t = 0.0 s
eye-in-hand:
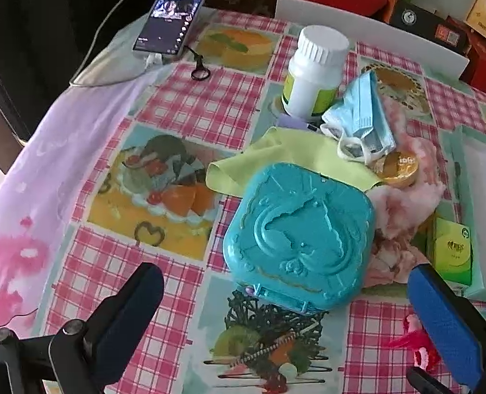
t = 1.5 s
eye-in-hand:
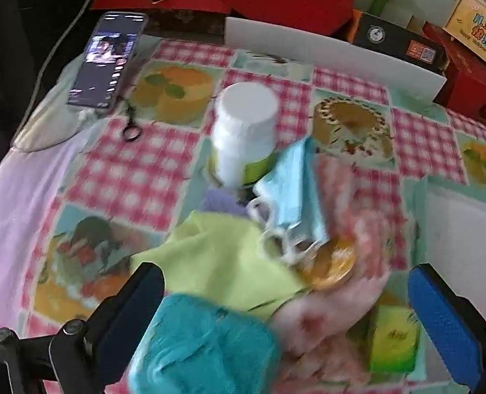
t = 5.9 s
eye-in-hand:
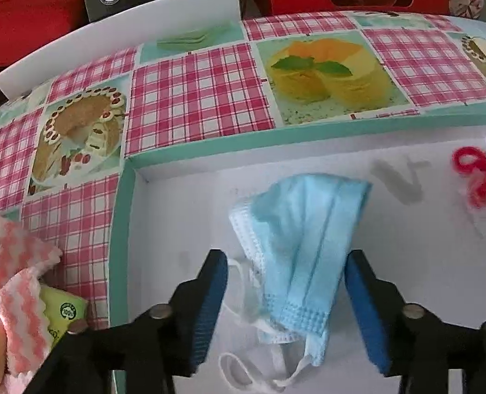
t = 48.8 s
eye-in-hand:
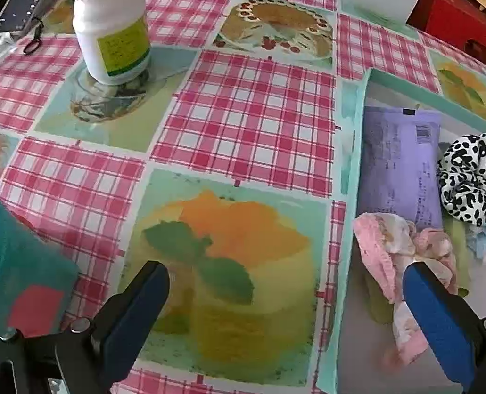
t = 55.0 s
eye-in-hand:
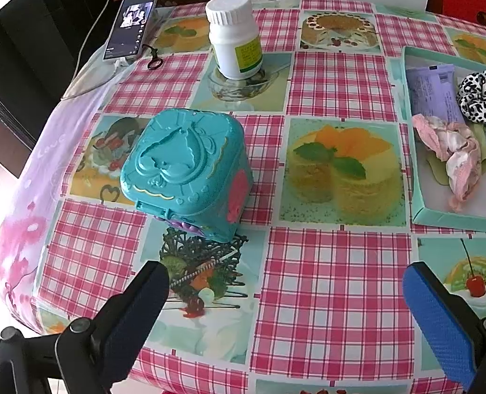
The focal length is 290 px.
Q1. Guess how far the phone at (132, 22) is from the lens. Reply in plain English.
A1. It's roughly 41.4cm from the lens.

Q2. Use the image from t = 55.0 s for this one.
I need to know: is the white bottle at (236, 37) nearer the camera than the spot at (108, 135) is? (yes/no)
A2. yes

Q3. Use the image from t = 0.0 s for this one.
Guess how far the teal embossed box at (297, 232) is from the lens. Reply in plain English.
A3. The camera is 15.3cm from the teal embossed box at (297, 232).

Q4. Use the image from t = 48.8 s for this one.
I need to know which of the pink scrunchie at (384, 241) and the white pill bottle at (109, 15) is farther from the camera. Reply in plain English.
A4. Farther: the white pill bottle

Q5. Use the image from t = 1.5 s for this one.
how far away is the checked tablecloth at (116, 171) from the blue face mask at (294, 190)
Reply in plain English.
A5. 19.4cm or so.

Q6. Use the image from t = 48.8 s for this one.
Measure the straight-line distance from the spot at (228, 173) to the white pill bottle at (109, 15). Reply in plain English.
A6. roughly 13.8cm

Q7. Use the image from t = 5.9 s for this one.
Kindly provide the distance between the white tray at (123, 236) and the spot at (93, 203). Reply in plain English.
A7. 6.4cm

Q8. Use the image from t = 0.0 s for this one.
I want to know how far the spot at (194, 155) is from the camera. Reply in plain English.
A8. Its depth is about 28.0cm.

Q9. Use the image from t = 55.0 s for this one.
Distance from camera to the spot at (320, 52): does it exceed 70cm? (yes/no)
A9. no

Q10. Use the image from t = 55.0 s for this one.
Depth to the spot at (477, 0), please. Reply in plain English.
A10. 34.5cm, roughly.

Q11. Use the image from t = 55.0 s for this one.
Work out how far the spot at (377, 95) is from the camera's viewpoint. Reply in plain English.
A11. Approximately 28.9cm.

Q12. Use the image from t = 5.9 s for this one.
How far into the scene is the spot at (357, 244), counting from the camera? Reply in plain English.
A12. About 16.2cm.

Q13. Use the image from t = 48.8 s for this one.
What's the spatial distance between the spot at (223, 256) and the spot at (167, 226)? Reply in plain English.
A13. Just about 3.8cm.

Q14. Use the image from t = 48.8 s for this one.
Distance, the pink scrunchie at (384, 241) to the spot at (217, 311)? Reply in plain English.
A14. It comes to 9.3cm.

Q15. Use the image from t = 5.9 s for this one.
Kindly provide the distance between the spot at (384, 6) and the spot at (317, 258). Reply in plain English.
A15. Estimated: 42.7cm.

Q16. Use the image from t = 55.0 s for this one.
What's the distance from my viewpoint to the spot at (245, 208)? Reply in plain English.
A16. The spot at (245, 208) sits about 26.0cm away.

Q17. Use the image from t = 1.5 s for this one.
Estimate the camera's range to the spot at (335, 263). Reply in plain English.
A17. Somewhere near 20.6cm.

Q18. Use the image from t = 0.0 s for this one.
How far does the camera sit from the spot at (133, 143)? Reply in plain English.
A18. I'd say 27.6cm.

